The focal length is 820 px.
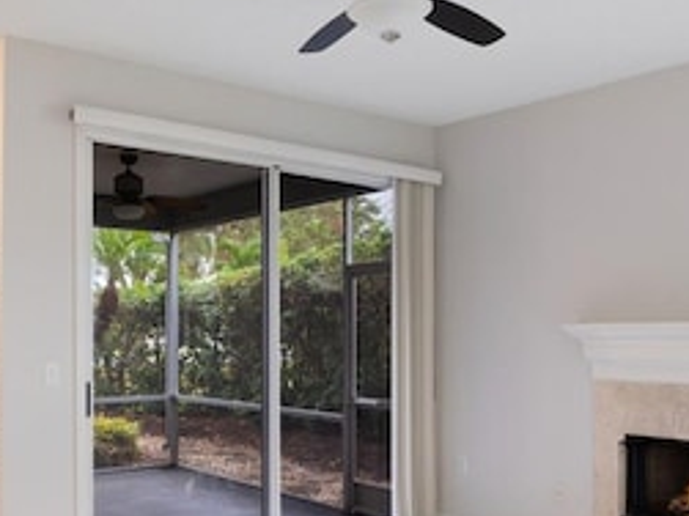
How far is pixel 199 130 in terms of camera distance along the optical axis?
4.54 m

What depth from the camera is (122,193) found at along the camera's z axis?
4.94 metres

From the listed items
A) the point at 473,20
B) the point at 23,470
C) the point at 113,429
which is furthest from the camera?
the point at 113,429

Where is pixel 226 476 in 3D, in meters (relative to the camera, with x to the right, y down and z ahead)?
(-0.85, 1.57, 5.72)

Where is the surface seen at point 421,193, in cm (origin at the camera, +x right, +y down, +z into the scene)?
(51, -42, 568)

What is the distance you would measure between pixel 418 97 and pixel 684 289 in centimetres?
190

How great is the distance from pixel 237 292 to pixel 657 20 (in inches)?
108

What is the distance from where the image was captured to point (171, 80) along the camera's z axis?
460 centimetres

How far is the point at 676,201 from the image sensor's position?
15.0 feet

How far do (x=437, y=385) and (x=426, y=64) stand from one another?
2248mm

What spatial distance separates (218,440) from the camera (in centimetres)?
540

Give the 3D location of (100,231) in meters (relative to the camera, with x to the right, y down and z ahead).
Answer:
(-1.40, -0.13, 4.66)

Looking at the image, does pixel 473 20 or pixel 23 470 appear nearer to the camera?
pixel 473 20

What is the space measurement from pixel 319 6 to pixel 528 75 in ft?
4.97

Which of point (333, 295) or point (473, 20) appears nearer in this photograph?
point (473, 20)

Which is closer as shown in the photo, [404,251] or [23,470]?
[23,470]

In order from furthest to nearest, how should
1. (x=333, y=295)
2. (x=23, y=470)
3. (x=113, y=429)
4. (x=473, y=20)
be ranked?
(x=333, y=295) > (x=113, y=429) > (x=23, y=470) > (x=473, y=20)

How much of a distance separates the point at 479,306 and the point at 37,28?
313 centimetres

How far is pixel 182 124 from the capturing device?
4512mm

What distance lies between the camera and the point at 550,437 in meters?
5.00

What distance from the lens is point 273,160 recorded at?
494cm

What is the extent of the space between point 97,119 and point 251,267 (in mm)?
1363

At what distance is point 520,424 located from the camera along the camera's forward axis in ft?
17.0
